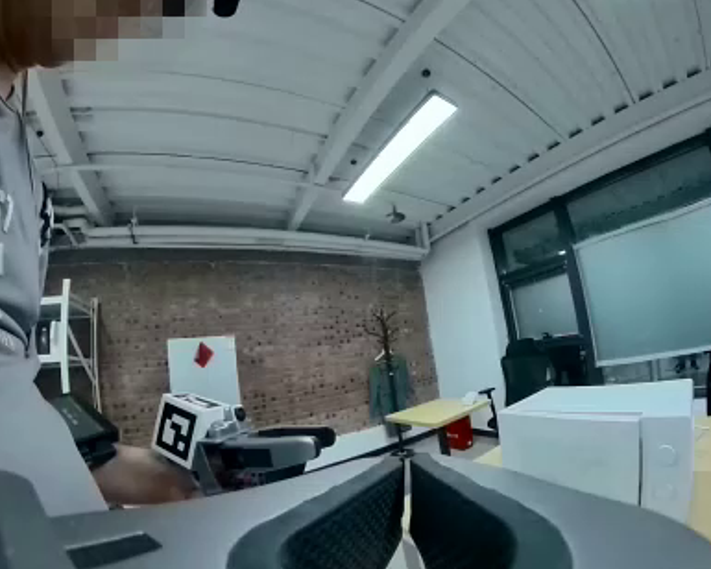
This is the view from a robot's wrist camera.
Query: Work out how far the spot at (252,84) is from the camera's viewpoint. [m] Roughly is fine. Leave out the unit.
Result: 1.64
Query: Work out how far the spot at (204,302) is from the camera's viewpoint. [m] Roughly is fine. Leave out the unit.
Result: 2.82
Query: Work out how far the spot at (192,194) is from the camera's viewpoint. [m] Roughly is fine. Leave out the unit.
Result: 2.65
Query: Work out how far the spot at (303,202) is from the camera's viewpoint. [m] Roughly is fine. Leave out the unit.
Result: 2.72
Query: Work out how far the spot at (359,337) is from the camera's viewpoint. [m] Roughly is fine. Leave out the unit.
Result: 3.46
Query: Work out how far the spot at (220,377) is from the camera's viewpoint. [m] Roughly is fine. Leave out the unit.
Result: 2.13
